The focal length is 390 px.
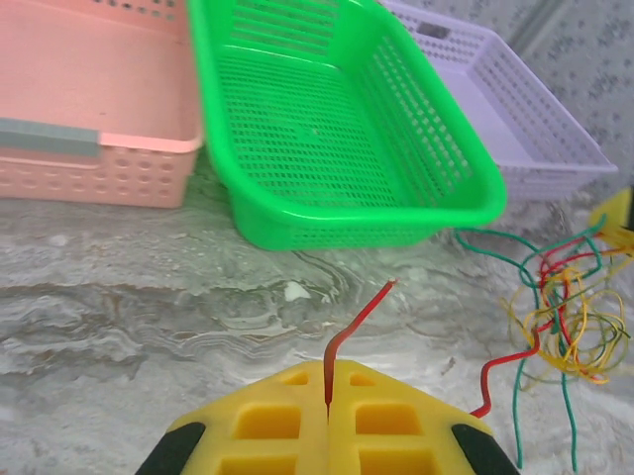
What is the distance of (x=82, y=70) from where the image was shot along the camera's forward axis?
37.7 centimetres

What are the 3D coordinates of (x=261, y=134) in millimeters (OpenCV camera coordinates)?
(-65, -111, 415)

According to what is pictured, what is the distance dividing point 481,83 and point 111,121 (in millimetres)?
615

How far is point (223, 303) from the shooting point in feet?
0.970

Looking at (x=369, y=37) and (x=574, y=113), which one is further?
(x=574, y=113)

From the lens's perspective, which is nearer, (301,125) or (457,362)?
(457,362)

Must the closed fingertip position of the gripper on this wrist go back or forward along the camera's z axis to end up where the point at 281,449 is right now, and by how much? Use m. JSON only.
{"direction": "back", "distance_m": 0.035}

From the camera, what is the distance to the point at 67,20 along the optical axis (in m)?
0.410

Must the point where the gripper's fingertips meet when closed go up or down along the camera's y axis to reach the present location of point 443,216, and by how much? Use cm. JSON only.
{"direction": "up", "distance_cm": 5.2}

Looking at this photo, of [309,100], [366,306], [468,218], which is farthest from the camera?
[309,100]

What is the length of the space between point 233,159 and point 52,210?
0.505 feet

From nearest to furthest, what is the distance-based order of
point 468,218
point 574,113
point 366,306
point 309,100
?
point 468,218, point 366,306, point 309,100, point 574,113

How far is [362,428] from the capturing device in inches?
2.76

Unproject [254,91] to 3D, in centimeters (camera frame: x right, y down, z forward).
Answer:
(-7.9, -17.2, 45.3)

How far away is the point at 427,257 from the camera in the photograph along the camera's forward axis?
40.5 centimetres

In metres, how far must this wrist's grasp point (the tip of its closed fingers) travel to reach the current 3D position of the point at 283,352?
0.206

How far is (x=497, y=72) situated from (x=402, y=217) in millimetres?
536

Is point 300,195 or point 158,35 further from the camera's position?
point 158,35

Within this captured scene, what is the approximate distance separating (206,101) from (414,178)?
0.808 feet

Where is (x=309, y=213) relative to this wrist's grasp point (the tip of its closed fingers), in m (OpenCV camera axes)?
(-0.009, -0.051, 0.156)

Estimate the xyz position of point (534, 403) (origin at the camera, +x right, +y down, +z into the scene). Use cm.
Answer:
(19.1, 14.9, 34.6)

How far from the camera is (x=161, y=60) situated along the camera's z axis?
42.9 centimetres

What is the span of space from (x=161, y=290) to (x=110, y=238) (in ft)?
0.190

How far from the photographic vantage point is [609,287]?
0.488 meters

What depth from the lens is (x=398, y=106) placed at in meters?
0.464

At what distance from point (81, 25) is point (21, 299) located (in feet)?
1.061

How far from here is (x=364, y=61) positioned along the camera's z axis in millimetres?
523
